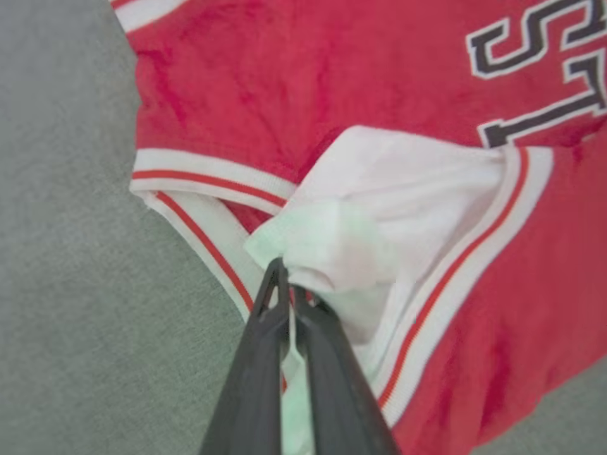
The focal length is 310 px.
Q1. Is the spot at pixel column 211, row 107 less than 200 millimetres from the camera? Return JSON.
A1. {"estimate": true}

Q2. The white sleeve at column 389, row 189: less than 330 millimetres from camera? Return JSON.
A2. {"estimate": true}

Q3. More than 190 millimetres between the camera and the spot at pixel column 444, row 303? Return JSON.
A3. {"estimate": false}

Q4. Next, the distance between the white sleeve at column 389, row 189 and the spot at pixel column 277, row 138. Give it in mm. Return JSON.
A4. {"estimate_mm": 55}

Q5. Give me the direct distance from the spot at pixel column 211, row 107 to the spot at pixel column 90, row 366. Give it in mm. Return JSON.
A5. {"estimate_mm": 141}

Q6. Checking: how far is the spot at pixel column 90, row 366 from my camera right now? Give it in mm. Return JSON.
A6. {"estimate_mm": 152}

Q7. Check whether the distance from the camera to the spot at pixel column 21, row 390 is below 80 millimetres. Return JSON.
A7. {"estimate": false}

